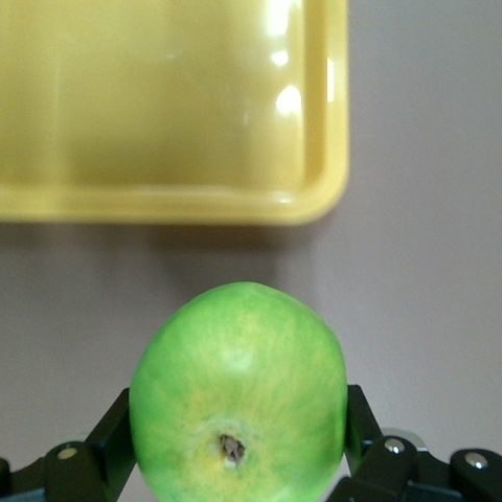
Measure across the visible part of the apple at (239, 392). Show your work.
Actual span ≈ 6.7 cm
Edges: (130, 392), (346, 392)
Span in the image = 346 - 130 = 216 px
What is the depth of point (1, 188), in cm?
26.4
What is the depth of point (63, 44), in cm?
27.6
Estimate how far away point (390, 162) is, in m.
0.278
